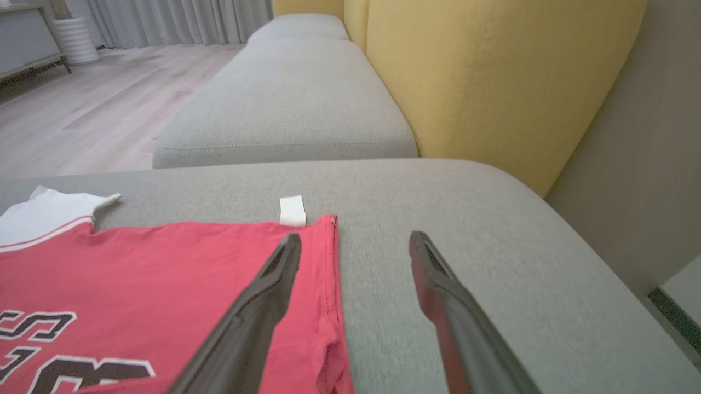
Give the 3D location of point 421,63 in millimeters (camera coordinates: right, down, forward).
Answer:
(156, -348, 599)

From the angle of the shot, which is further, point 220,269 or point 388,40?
point 388,40

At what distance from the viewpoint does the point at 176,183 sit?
35.0 centimetres

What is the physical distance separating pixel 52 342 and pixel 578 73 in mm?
733

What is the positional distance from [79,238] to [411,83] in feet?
2.224

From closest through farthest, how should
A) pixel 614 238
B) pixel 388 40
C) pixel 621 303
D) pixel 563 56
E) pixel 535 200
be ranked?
pixel 621 303
pixel 535 200
pixel 563 56
pixel 614 238
pixel 388 40

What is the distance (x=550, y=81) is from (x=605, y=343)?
429 millimetres

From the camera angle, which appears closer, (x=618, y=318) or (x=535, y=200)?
(x=618, y=318)

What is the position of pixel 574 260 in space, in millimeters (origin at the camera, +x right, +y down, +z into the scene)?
(239, 45, 283)

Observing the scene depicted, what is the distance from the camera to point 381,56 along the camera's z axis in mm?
985

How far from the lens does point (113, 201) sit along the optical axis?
12.44 inches

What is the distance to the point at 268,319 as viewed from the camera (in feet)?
0.270

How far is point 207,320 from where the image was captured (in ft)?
0.660

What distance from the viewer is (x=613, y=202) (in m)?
0.502

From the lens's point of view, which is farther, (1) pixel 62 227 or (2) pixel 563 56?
(2) pixel 563 56

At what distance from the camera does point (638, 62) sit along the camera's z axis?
0.430 m

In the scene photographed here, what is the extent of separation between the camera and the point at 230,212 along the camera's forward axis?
0.994ft

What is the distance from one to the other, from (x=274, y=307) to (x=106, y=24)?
4.233 metres

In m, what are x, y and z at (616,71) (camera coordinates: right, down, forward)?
(0.459, -0.256, 0.442)

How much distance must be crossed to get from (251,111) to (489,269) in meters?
0.549

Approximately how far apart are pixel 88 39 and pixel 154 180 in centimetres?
325.2

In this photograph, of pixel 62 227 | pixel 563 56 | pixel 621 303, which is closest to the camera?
pixel 621 303

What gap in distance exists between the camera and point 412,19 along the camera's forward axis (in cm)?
66.0
